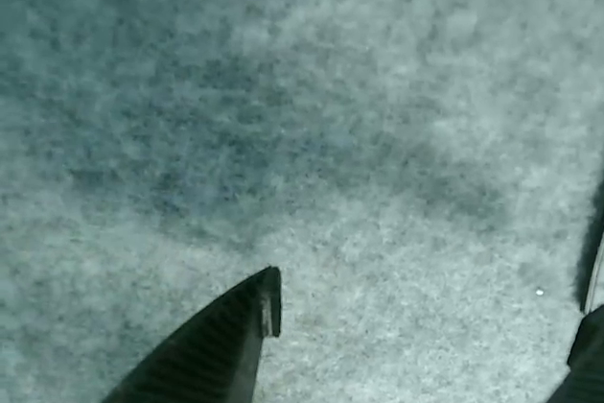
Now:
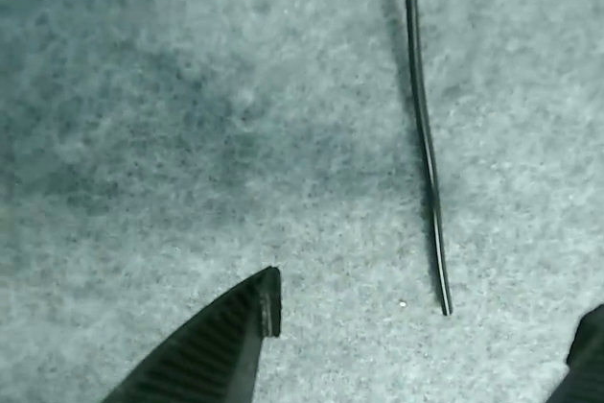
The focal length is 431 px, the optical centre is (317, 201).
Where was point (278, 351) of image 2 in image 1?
[394, 315]
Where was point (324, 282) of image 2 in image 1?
[466, 252]
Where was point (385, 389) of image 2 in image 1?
[491, 377]
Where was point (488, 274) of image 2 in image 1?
out of view
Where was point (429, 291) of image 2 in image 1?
[572, 284]
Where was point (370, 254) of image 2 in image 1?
[525, 232]
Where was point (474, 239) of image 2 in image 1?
out of view
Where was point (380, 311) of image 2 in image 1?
[513, 295]
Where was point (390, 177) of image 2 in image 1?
[579, 151]
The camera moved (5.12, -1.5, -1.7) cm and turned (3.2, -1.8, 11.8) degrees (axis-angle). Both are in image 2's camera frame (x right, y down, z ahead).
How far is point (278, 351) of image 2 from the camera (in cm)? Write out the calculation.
Same point in image 1: (394, 315)
Lens distortion: small
Without the rotation = (394, 315) rotated by (-3.2, 1.8, -11.8) degrees = (434, 322)
Shift in x = 434 - 278 = 156 px
Pixels from centre = 434 - 317 = 117 px
Depth = (focal length * move right - pixels from centre * move ahead) / shift = (431 * 5.12 - 117 * (-1.7)) / 156 = (2206.72 - (-198.9)) / 156 = 2405.62 / 156 = 15.4 cm
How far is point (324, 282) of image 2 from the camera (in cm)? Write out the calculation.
Same point in image 1: (466, 252)
Lens distortion: small
Without the rotation = (466, 252) rotated by (-3.2, 1.8, -11.8) degrees = (492, 244)
Shift in x = 492 - 324 = 168 px
Pixels from centre = 492 - 317 = 175 px
Depth = (focal length * move right - pixels from centre * move ahead) / shift = (431 * 5.12 - 175 * (-1.7)) / 168 = (2206.72 - (-297.5)) / 168 = 2504.22 / 168 = 14.9 cm
